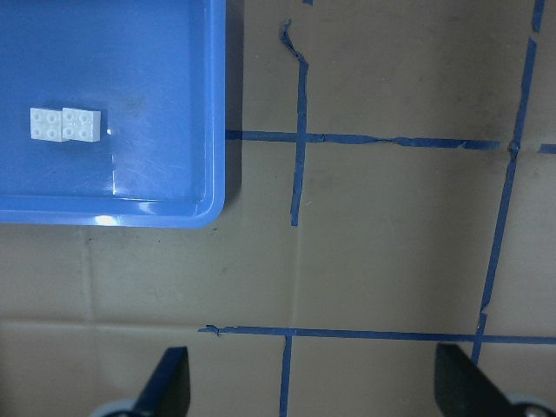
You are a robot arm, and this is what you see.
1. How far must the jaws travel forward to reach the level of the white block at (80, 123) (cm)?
27.3cm.
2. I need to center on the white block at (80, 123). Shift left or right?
Left.
